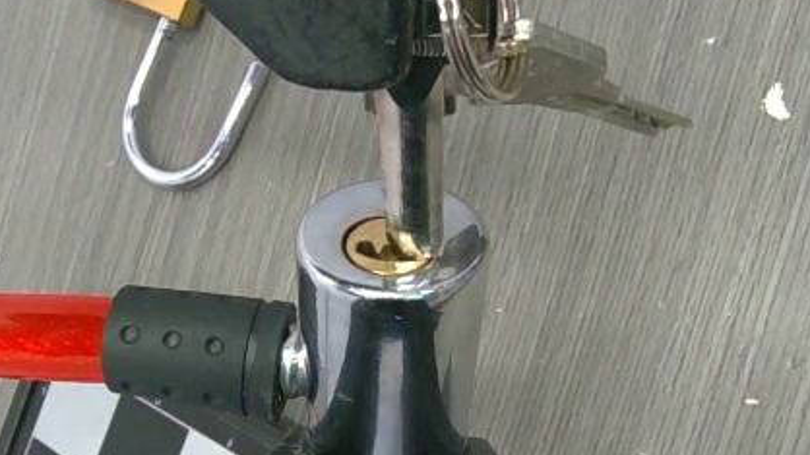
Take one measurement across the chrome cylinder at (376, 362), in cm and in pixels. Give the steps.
Real size ≈ 2.2 cm
Opposite edges: (311, 362), (475, 362)
Size in the image = 475 - 311 = 164 px
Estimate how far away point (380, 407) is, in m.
0.110
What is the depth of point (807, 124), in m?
0.227
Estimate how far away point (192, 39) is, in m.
0.334
